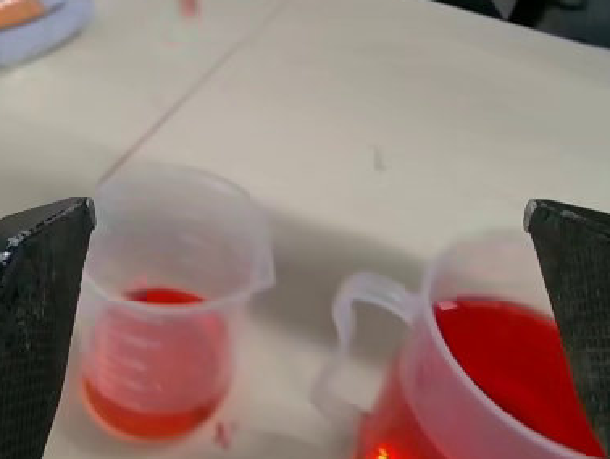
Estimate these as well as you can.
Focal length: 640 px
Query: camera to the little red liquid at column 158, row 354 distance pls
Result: 23.3 centimeters
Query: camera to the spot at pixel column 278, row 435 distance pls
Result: 26.9 centimeters
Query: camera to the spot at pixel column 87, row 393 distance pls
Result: 25.7 centimeters
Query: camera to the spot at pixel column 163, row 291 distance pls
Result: 28.6 centimeters
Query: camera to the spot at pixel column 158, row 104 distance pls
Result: 43.6 centimeters
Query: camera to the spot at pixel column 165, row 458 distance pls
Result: 25.0 centimeters
